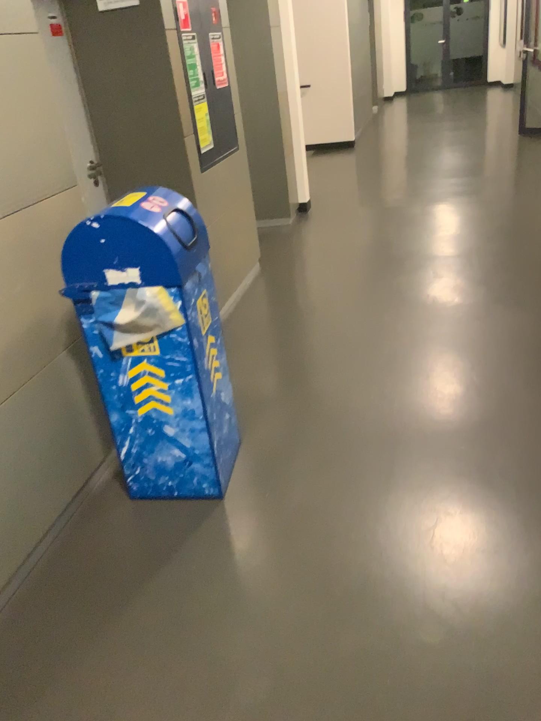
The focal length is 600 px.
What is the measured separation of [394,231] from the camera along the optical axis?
4766 mm

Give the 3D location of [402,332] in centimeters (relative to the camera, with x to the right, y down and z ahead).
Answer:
(71, -11, 319)

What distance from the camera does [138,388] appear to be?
2066 millimetres

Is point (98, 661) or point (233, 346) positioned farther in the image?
point (233, 346)

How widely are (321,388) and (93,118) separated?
1.88m

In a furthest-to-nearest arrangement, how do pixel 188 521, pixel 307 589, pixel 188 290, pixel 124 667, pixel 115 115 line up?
pixel 115 115, pixel 188 521, pixel 188 290, pixel 307 589, pixel 124 667

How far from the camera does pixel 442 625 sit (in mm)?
1632

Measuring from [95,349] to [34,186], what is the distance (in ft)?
1.88

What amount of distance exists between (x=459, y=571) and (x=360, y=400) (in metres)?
1.00

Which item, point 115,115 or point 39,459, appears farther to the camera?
point 115,115

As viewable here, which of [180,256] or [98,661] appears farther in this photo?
[180,256]

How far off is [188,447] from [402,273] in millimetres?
2304

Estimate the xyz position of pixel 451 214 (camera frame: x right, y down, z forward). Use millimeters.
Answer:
(1500, -1145, 4988)

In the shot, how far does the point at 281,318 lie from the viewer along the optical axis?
3.55 metres

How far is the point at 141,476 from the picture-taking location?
88.3 inches

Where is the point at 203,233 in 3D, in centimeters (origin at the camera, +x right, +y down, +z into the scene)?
(-22, -40, 202)

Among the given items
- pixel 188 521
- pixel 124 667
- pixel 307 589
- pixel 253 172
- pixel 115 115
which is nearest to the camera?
pixel 124 667

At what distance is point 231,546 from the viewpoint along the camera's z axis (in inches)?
78.1

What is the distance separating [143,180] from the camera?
334 cm

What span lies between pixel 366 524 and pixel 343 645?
18.1 inches

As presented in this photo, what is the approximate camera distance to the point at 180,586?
1860 mm

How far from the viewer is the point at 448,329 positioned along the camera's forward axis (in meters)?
3.15

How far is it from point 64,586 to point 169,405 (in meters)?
0.66
